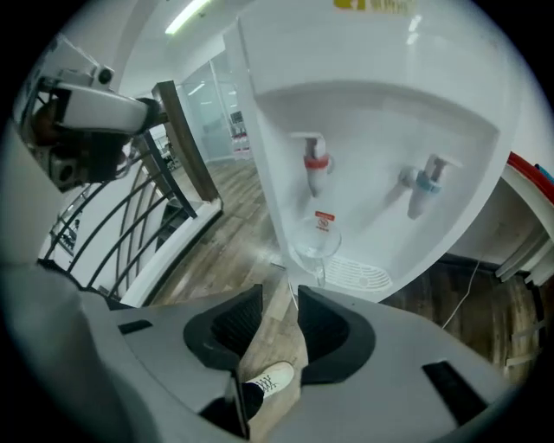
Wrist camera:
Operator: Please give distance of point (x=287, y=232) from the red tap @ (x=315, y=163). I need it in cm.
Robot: 18.0 centimeters
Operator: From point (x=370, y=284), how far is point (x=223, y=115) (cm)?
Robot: 341.9 centimeters
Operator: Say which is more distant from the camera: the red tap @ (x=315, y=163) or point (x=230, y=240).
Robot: point (x=230, y=240)
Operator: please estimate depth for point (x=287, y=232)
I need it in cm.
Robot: 27.7 centimeters
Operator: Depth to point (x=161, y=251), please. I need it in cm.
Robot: 87.2 centimeters
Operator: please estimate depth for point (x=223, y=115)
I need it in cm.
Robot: 222.3 centimeters
